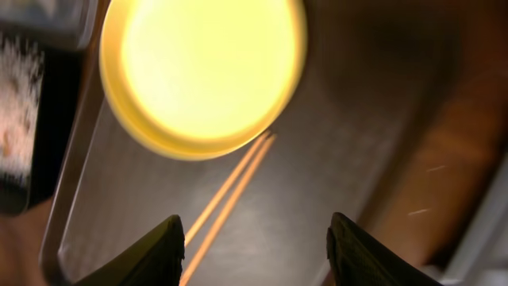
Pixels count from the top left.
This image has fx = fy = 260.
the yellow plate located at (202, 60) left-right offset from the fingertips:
4.7cm to the left.
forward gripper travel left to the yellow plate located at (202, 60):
17.7cm.
